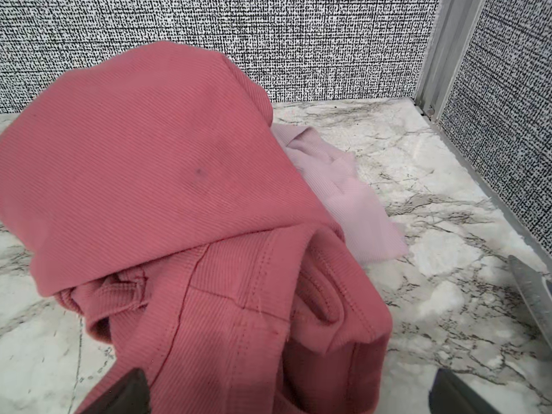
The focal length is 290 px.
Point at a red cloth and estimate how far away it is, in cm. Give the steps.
Location: (140, 178)
Edge pixels: (90, 333), (320, 203)
Size in pixels = sqrt((320 - 90)**2 + (333 - 203)**2) = 264 px
Real size ~ 13.2 cm
Distance from the camera = focal length * real size / size in pixels = 290 * 13.2 / 264 = 14.5 cm
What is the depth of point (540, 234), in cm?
30.0
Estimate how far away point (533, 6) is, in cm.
28.9
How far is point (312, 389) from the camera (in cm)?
15.0
